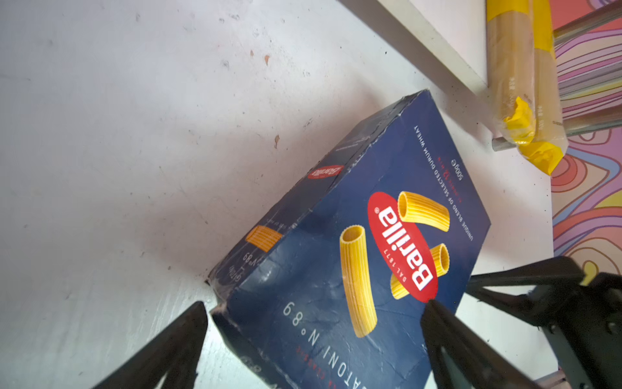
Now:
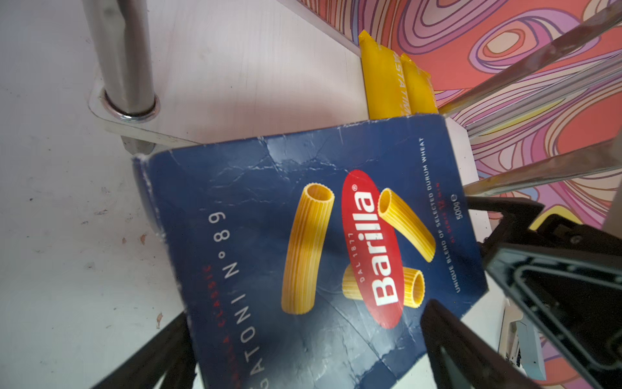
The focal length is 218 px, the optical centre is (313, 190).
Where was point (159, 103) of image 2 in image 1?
out of view
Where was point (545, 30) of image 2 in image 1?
out of view
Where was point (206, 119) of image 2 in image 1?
out of view
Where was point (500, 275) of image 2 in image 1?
moved
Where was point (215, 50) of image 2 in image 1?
out of view
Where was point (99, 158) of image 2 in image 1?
out of view
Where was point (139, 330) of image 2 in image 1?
[261, 143]
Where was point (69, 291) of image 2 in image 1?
[209, 80]
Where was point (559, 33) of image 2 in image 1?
out of view
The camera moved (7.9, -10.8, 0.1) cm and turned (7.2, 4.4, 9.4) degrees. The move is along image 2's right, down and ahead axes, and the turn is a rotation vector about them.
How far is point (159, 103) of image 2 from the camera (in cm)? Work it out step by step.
Same point in image 1: out of view, so can't triangulate
Estimated depth ≈ 15.9 cm
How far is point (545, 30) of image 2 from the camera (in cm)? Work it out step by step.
Same point in image 1: out of view, so can't triangulate
Estimated depth ≈ 48.6 cm
